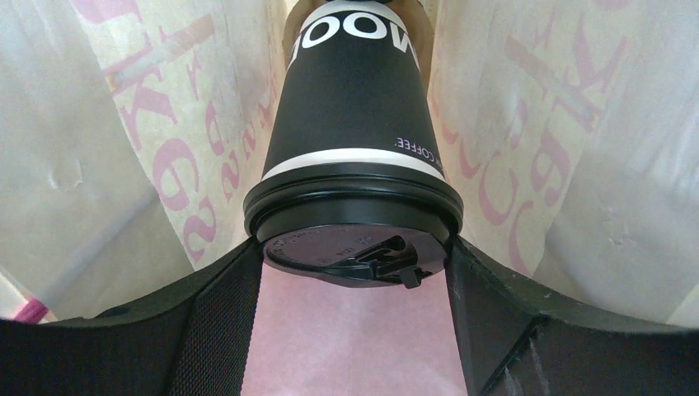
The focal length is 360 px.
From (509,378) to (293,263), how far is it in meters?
0.084

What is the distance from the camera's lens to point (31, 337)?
0.043 m

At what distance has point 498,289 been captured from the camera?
0.090m

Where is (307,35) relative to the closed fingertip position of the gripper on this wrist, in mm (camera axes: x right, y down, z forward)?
(-23, -95, 18)

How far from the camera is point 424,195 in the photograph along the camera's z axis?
11.6 cm

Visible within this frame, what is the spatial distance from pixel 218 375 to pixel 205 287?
0.025m

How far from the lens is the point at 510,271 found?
10.3cm

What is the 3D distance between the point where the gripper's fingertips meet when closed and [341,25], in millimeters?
97

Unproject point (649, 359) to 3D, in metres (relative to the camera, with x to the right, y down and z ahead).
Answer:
(0.040, 0.022, 0.048)

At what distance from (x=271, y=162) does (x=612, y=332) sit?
0.360 ft

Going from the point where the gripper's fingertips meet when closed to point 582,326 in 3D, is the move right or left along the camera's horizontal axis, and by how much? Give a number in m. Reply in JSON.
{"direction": "right", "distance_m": 0.037}

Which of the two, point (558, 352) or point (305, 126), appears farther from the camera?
point (305, 126)

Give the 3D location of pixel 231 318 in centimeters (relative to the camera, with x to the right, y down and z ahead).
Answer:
(-3.6, 3.5, 10.3)

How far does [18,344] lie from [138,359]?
0.020m

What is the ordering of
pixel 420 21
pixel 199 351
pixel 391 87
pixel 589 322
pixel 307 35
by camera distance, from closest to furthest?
pixel 589 322
pixel 199 351
pixel 391 87
pixel 307 35
pixel 420 21

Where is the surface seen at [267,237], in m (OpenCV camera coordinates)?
(-0.029, 0.013, 0.117)

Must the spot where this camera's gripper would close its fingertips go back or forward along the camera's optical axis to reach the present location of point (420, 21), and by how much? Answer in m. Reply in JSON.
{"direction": "forward", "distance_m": 0.047}

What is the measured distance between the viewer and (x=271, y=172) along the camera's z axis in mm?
126

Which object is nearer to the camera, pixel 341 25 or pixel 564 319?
pixel 564 319

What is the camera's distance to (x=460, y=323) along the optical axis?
0.122m

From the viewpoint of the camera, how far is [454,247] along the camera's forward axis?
5.15 inches

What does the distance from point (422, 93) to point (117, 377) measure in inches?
5.54

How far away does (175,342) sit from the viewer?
0.072 m

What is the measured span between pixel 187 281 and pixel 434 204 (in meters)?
0.078

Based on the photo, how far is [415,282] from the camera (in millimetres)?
148

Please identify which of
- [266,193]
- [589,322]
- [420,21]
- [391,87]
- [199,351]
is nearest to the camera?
[589,322]

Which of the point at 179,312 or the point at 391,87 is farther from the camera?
the point at 391,87
